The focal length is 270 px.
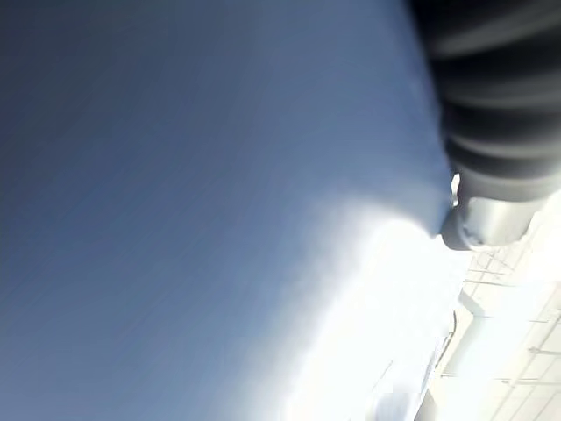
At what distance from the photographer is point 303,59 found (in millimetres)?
41

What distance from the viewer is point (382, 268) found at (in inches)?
2.66

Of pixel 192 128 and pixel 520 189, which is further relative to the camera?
pixel 520 189

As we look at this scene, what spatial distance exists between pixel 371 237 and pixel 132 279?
0.05m

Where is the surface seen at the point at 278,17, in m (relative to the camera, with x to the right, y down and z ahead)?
(-0.001, -0.028, 0.037)

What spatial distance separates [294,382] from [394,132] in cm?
5.7

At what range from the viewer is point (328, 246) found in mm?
54

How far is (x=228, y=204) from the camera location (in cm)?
4.0

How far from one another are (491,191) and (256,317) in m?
0.06

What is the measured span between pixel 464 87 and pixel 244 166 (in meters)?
0.05

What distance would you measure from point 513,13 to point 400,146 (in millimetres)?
25

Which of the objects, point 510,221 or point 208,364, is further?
point 510,221

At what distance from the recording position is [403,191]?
63mm

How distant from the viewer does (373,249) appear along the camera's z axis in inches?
2.47

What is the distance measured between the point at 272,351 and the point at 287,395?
16mm

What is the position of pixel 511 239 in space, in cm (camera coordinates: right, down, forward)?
(6.2, 0.4, 7.6)

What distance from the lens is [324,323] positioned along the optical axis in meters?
0.06

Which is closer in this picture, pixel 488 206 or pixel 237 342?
pixel 237 342

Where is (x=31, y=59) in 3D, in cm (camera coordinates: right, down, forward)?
(-2.4, -1.5, 2.5)

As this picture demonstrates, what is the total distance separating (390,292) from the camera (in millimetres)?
72

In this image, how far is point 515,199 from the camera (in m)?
0.07
